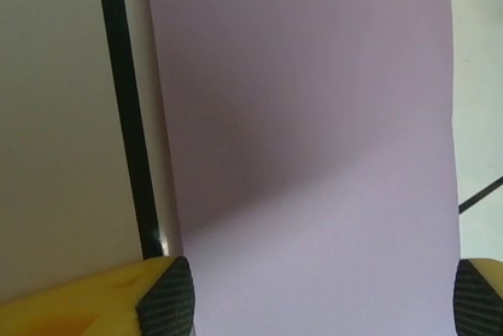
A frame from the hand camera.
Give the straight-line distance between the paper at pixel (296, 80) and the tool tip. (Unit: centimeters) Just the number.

4.4

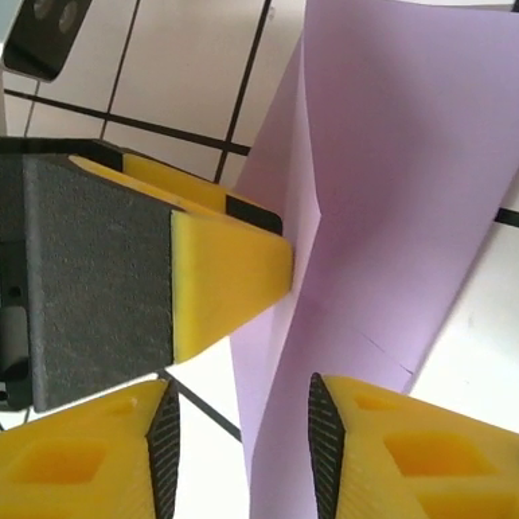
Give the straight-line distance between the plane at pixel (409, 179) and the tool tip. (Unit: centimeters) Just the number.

9.6

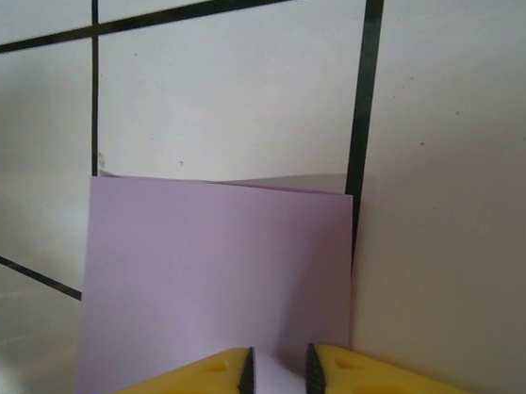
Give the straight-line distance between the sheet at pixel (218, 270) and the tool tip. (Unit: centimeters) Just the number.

3.1

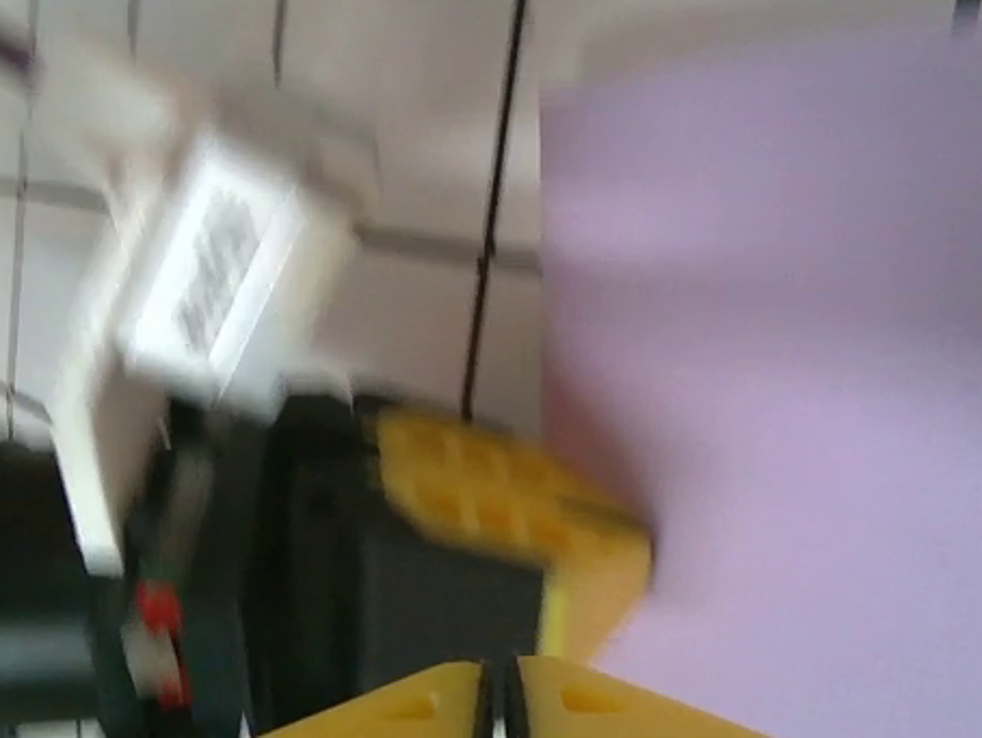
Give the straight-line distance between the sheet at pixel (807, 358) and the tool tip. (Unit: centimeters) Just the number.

10.0

